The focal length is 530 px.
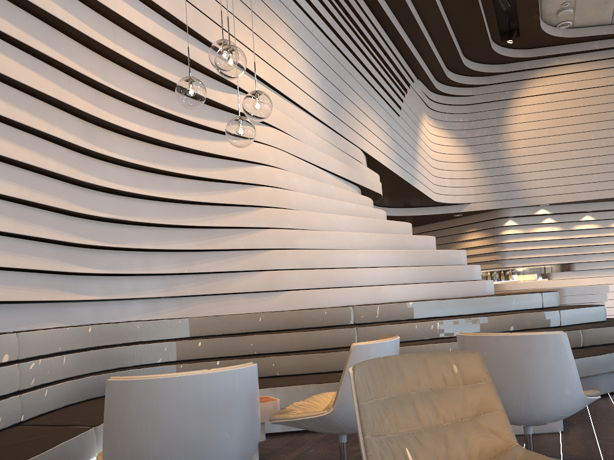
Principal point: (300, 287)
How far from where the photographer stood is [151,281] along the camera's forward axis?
4139mm

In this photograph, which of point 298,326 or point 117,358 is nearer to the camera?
point 117,358

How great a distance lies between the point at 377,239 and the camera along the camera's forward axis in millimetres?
5345

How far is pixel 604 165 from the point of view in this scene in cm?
1100

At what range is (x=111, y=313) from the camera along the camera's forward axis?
398cm

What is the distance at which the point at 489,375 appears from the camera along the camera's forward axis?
6.13 feet

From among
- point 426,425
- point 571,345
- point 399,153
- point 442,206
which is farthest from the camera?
point 442,206

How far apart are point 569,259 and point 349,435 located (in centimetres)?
1027

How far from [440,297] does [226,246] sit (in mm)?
2293

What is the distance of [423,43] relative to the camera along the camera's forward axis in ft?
30.8

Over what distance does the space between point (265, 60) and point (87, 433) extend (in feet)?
11.0

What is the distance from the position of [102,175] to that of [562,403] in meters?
2.98

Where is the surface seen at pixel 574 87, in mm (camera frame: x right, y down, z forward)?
(5758, -4197, 11115)

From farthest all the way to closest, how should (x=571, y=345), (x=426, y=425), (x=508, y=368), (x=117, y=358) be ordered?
(x=571, y=345)
(x=117, y=358)
(x=508, y=368)
(x=426, y=425)

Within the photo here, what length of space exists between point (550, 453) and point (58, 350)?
10.3 feet

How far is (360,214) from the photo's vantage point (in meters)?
5.70

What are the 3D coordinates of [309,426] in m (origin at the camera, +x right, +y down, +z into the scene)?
(0.04, 0.71, 2.68)

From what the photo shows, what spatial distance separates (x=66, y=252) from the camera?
3.40m

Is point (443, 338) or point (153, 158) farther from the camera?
point (443, 338)

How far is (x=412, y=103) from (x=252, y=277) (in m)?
6.69

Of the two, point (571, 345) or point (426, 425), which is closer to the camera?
point (426, 425)

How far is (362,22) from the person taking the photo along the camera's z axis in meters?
7.50

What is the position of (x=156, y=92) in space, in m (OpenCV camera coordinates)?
(-0.98, -1.32, 3.58)
